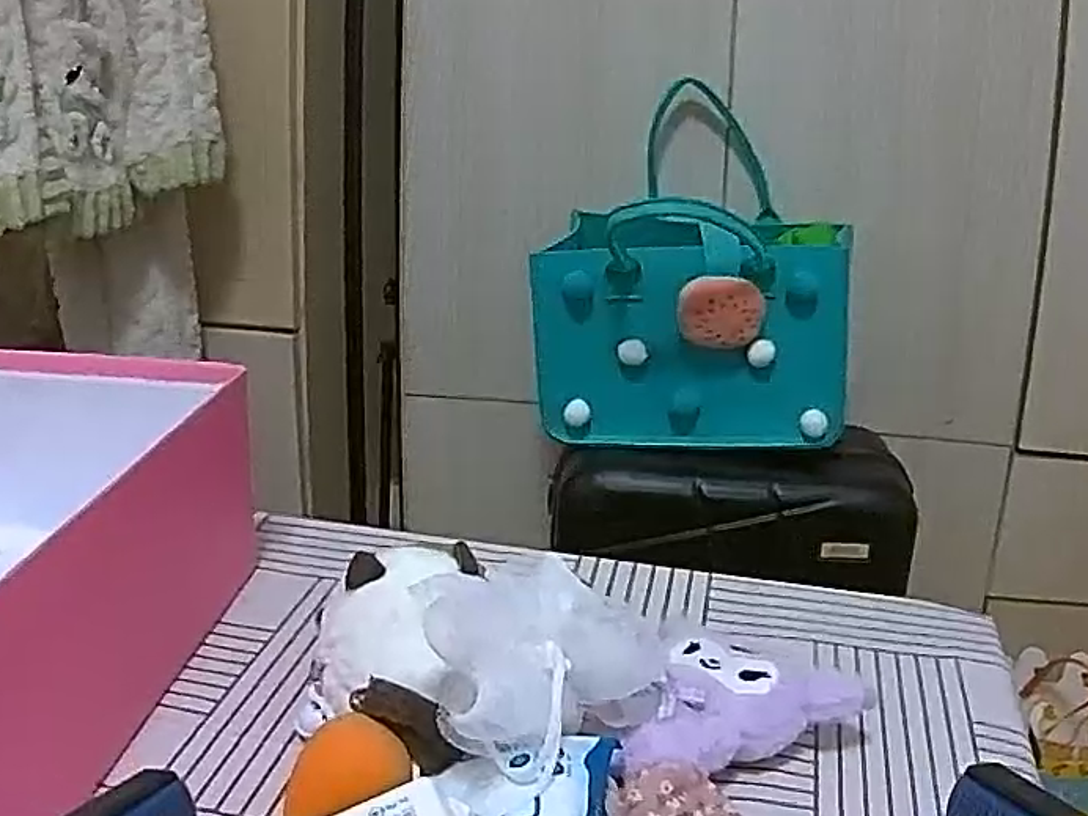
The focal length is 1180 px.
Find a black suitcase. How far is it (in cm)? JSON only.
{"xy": [735, 510], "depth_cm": 105.5}
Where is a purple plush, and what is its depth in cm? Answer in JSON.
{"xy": [747, 698], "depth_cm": 43.6}
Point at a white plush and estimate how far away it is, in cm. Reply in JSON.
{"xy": [385, 629], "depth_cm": 42.4}
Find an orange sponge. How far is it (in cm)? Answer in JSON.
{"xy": [349, 771], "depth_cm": 38.5}
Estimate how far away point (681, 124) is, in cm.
113.4
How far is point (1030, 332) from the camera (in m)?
1.17
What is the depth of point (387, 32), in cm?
136.6
